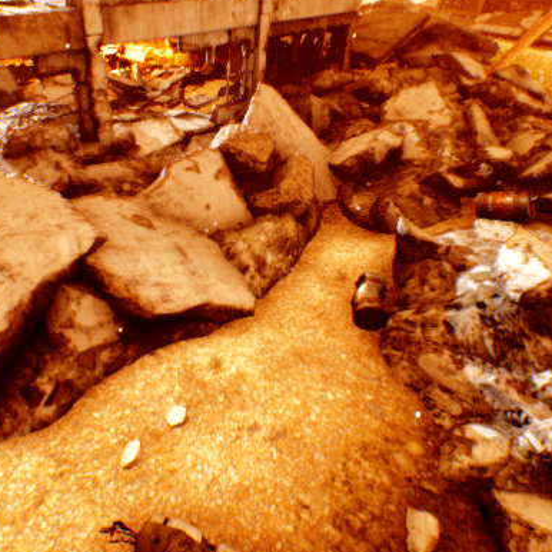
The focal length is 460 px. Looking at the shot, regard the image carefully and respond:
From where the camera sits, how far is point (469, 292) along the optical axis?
7322mm

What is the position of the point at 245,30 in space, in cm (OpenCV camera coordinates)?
(-79, -626, 1080)

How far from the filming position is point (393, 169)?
11.2 m

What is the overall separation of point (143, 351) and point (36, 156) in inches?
169

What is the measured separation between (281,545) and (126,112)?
426 inches

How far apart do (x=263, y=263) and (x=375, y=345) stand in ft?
7.50

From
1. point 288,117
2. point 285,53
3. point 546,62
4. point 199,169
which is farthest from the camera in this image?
point 546,62

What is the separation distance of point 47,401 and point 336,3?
13.2 m

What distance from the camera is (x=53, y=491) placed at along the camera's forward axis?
5225mm

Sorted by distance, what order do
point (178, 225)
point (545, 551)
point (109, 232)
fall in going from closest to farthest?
point (545, 551), point (109, 232), point (178, 225)

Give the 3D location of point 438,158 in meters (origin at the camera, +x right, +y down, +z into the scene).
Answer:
(3.77, -2.86, 10.90)

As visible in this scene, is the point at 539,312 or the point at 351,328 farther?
the point at 351,328

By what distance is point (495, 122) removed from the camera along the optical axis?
11975 mm

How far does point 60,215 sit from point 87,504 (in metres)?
3.81

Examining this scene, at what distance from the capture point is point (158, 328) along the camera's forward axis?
688 centimetres

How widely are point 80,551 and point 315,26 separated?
1348 centimetres

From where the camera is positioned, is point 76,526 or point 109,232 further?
point 109,232

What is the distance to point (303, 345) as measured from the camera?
7.23 meters

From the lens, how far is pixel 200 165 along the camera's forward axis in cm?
891

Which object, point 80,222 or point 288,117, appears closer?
point 80,222

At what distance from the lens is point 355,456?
5.97 m

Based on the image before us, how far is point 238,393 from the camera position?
244 inches

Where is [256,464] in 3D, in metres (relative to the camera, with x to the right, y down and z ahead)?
(-0.26, 2.06, 5.57)
